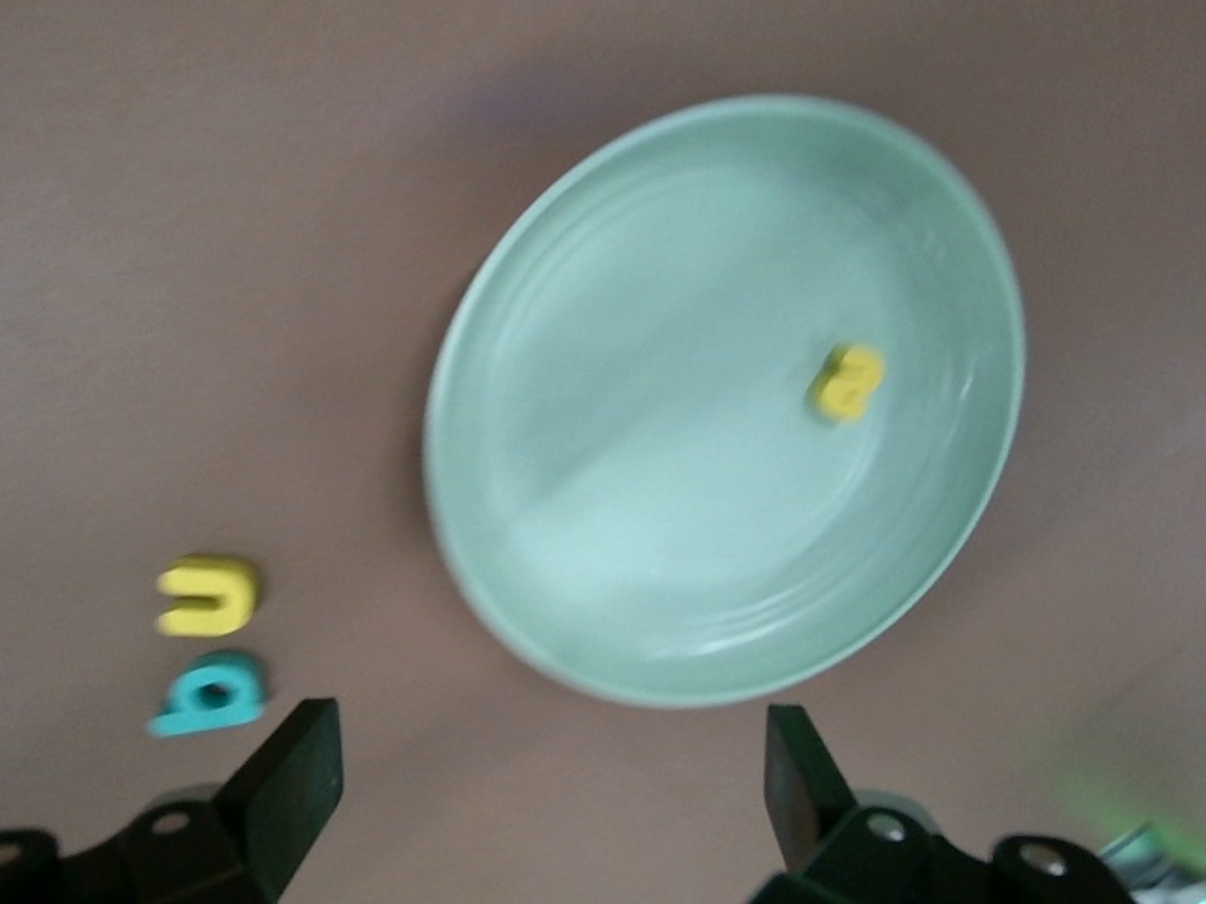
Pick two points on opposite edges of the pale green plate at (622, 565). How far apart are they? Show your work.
Physical size ~ 19.9 cm
Opposite edges: (494, 633), (955, 172)
Size in the image = sqrt((955 - 494)**2 + (633 - 172)**2) = 652 px
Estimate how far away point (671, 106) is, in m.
0.213
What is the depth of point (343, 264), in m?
0.207
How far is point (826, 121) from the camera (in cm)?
20.4
